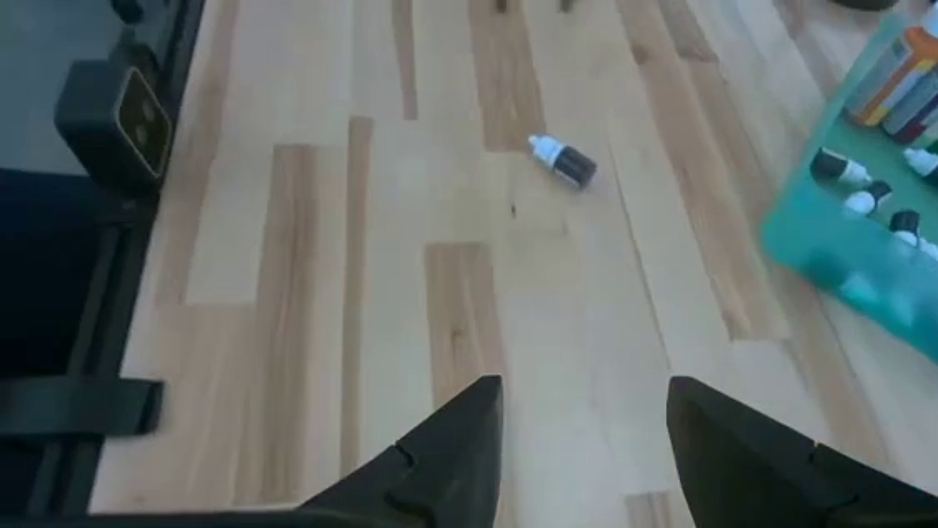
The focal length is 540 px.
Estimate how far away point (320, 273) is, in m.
0.29
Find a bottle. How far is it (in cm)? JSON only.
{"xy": [920, 49], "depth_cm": 40.0}
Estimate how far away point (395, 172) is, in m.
0.34
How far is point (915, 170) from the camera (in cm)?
44.6
